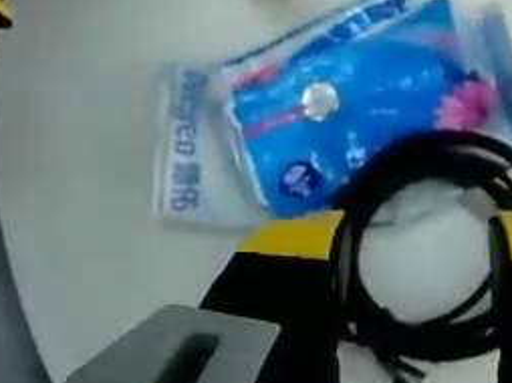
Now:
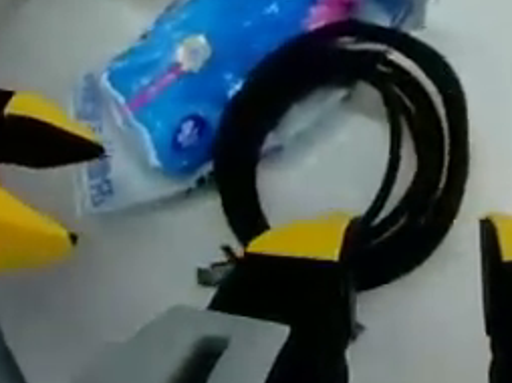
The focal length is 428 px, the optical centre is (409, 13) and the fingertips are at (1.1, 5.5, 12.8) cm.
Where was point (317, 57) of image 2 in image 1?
[448, 155]
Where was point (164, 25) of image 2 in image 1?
[298, 65]
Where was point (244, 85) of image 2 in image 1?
[368, 160]
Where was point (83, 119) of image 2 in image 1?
[177, 118]
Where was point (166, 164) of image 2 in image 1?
[272, 204]
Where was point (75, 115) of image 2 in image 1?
[168, 111]
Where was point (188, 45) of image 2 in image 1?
[316, 91]
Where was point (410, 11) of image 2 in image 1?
out of view
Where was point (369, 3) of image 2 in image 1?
[502, 115]
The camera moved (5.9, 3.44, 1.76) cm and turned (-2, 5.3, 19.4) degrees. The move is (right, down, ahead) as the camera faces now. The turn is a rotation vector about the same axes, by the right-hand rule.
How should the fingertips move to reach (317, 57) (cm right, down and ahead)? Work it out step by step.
In image 1: (448, 155)
Lens distortion: small
With the camera's turn undone = (448, 155) rotated by (2, -5.3, -19.4) degrees = (450, 124)
Disparity in x = 450 − 317 = 133 px
Pixels from centre = 450 − 409 = 41 px
Depth = (focal length × move right − pixels from centre × move ahead) ÷ disparity = (428 × 5.9 − 41 × 1.76) ÷ 133 = (2525.2 − 72.16) ÷ 133 = 2453.04 ÷ 133 = 18.4 cm
Right of the camera ≈ -4.1 cm
Down from the camera ≈ 2.0 cm
From the fingertips = (right, down, depth) − fingertips = (-4.1, 2.0, 18.4) − (1.1, 5.5, 12.8) = (-5.2, -3.5, 5.6) cm
Would the fingertips close on that exact spot? no
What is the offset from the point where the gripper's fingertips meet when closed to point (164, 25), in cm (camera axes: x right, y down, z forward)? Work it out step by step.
In image 1: (298, 65)
Lens distortion: too large to triangulate
Estimated depth ≈ 19.0 cm
Right of the camera ≈ -12.4 cm
Down from the camera ≈ 0.6 cm
From the fingertips = (right, down, depth) − fingertips = (-12.4, 0.6, 19.0) − (1.1, 5.5, 12.8) = (-13.5, -4.9, 6.2) cm
Would the fingertips close on that exact spot? no
